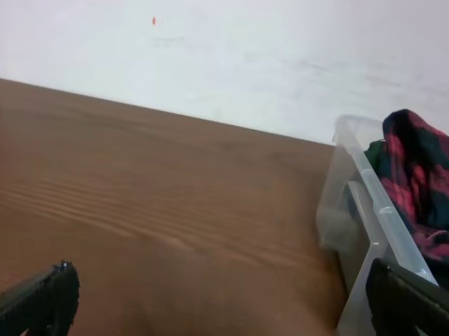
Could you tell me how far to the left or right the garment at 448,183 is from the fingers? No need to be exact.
Something like 18 centimeters to the right.
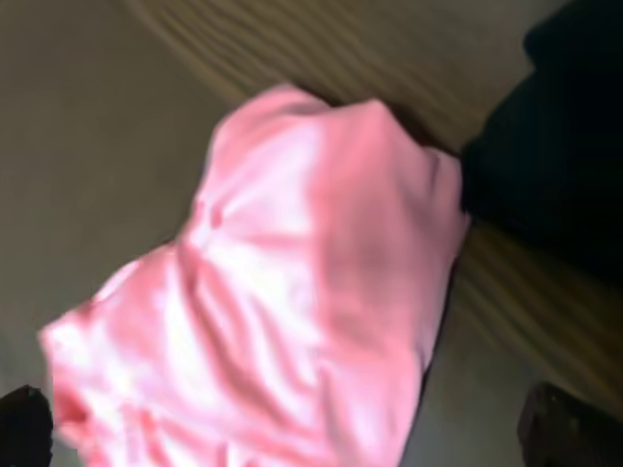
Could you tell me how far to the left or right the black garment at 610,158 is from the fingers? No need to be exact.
Something like 14 centimeters to the right.
